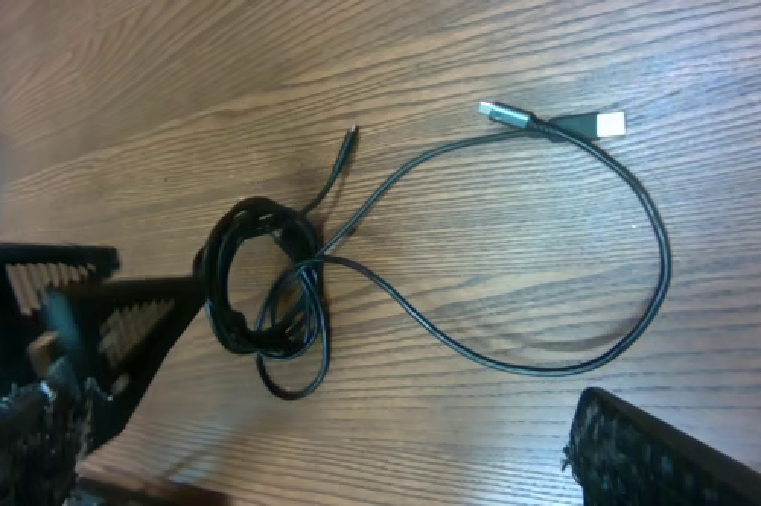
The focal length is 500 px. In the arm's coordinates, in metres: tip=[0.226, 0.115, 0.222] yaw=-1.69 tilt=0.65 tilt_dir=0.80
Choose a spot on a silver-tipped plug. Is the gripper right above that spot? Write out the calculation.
Silver-tipped plug: pixel (553, 119)
Where the gripper would land: (540, 273)
Gap right in the picture ≈ 0.005 m
Gap up in the picture ≈ 0.090 m
Picture right, in the arm's axes = (cos(yaw), sin(yaw)) = (cos(-1.69), sin(-1.69)) = (-0.119, -0.993)
Picture up, in the arm's axes = (-sin(yaw), cos(yaw)) = (0.993, -0.119)
Move = gap right × picture right + gap up × picture up = 0.005 × (-0.119, -0.993) + 0.090 × (0.993, -0.119) = (0.089, -0.016) m
Target = tip + move = (0.226, 0.115) + (0.089, -0.016) = (0.315, 0.099) m
Distance to move = √(0.089² + (-0.016)²) = 0.090 m
Lined up (within 0.02 m)? 0.090 ≥ 0.02, so no
